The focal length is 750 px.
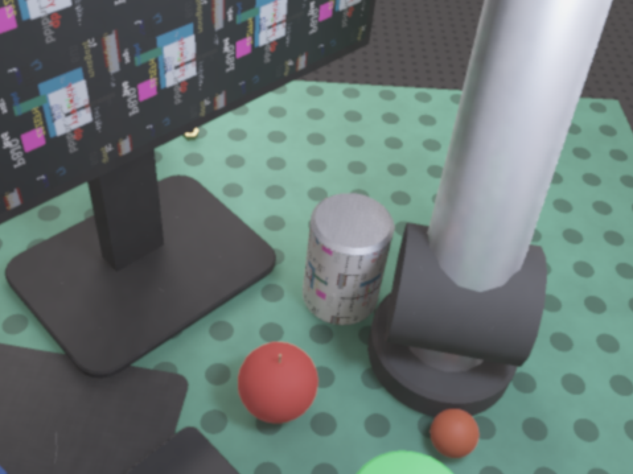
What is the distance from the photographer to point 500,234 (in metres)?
0.548

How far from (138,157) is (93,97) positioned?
9.6 centimetres

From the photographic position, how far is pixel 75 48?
1.703 ft

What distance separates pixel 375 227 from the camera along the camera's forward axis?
0.649 metres

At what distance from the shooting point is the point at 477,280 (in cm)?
57.2

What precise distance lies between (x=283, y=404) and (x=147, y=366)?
0.463 ft

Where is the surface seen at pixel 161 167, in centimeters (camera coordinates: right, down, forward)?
(-17.2, -7.8, 83.5)

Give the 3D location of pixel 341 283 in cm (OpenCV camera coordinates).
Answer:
(2.2, 4.1, 66.0)

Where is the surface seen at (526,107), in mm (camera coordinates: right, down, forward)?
(139, -86, 494)

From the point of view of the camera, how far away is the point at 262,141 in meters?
0.877

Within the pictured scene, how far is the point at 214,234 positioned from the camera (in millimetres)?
760

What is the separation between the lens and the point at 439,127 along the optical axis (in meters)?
0.923

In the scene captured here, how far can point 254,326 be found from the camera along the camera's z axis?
2.303 feet

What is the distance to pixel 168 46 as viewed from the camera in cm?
57.8
